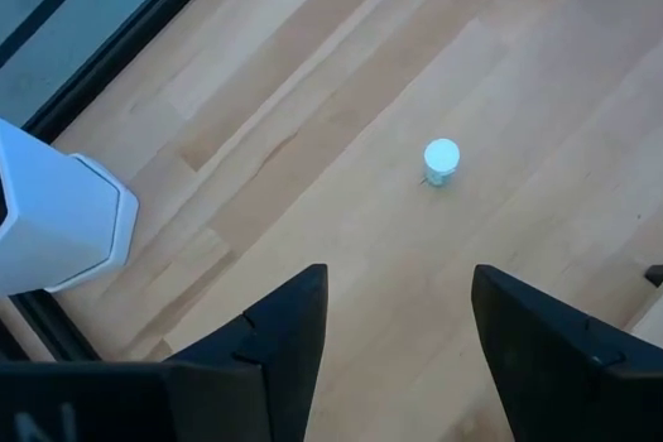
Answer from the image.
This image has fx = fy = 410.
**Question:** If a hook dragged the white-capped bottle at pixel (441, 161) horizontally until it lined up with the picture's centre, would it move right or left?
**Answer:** Left

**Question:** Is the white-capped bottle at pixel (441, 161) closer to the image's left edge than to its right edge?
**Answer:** No

